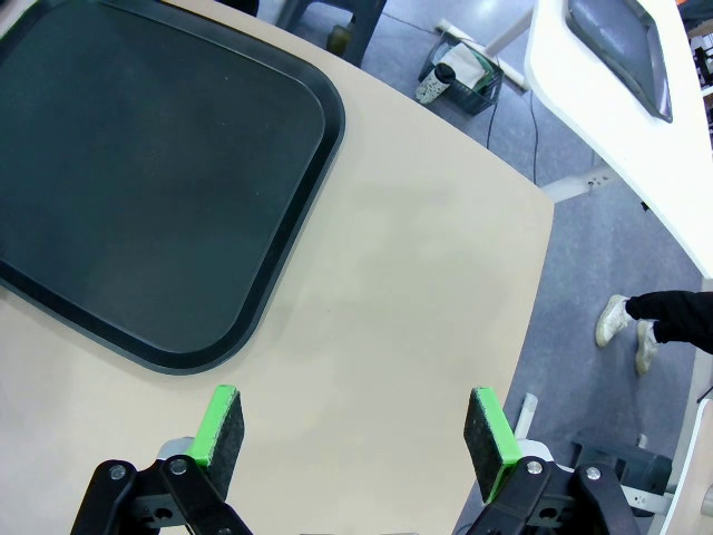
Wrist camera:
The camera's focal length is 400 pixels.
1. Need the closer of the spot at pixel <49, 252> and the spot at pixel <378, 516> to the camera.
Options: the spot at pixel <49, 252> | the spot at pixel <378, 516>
the spot at pixel <49, 252>
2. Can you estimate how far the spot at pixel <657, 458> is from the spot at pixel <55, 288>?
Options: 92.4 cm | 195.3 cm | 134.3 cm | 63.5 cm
195.3 cm
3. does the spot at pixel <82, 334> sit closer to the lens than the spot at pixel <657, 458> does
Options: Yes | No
Yes
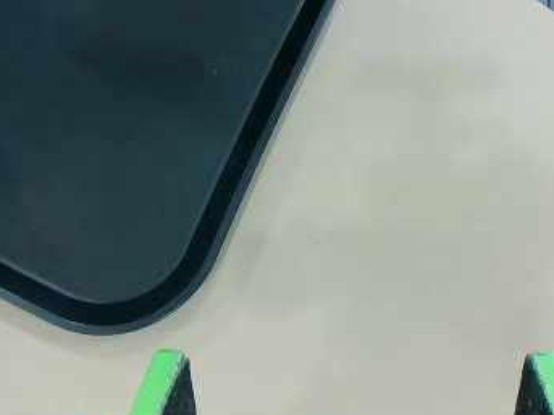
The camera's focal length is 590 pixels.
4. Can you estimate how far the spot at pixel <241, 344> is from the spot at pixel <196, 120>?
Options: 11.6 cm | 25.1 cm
11.6 cm
